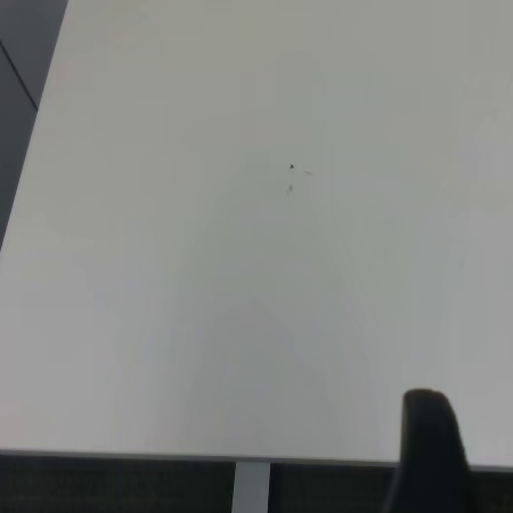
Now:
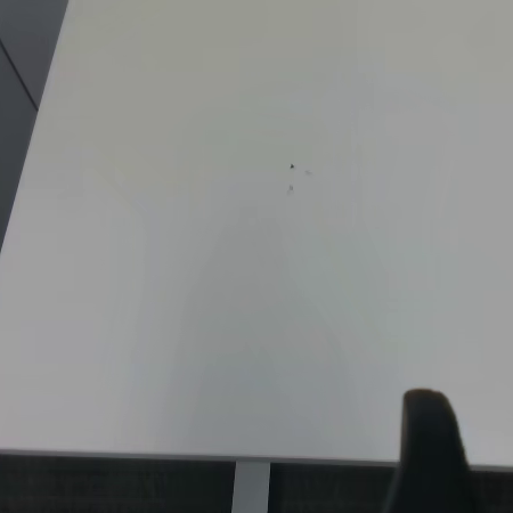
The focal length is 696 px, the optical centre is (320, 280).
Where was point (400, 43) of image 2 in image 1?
[400, 43]
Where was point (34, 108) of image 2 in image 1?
[34, 108]
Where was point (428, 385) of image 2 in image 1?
[428, 386]
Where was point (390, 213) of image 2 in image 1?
[390, 213]
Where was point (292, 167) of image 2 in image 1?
[291, 167]
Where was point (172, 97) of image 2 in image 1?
[172, 97]
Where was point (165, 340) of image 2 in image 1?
[165, 340]
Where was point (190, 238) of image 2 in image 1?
[190, 238]
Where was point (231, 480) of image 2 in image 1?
[231, 481]
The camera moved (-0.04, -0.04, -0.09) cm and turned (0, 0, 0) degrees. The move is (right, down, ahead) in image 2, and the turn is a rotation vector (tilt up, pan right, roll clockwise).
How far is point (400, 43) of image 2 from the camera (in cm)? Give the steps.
Same point in image 1: (400, 43)
Lens distortion: small
Corrected for the turn = (400, 43) rotated by (0, 0, 0) degrees = (400, 43)
Disparity in x = 400 − 400 = 0 px, too small to triangulate
Estimated depth ≈ 62.5 cm
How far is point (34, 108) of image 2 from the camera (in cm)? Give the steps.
Same point in image 1: (34, 108)
Lens distortion: small
Corrected for the turn = (34, 108) rotated by (0, 0, 0) degrees = (34, 108)
Disparity in x = 34 − 34 = 0 px, too small to triangulate
Estimated depth ≈ 111.7 cm
